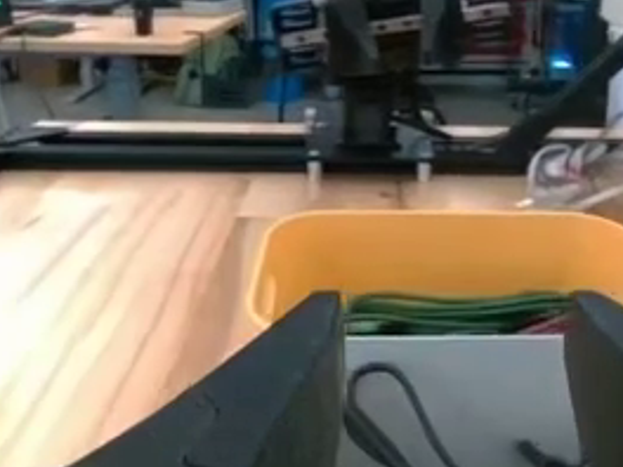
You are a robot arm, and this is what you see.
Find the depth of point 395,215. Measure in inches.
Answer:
17.6 inches.
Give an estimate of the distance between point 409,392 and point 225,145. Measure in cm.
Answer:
54.7 centimeters.
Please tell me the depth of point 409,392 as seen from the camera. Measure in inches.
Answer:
12.7 inches.
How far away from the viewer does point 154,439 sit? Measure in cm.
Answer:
6.8 centimeters.
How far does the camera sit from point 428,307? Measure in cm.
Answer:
42.0 centimeters.
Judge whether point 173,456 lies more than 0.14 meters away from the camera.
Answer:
No.
